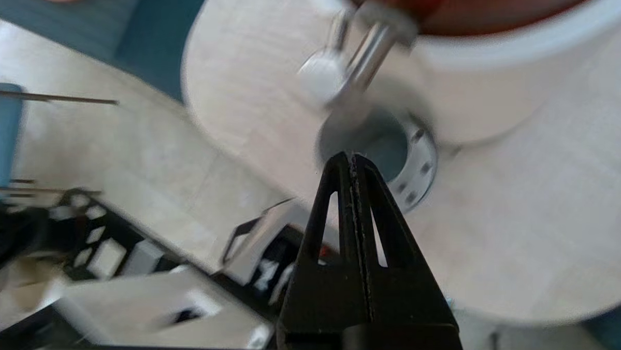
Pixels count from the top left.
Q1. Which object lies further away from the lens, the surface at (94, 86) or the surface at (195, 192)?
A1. surface at (94, 86)

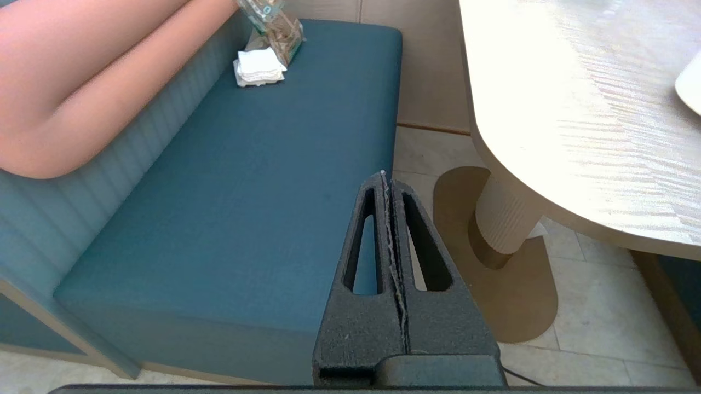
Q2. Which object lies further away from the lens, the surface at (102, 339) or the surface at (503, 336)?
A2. surface at (503, 336)

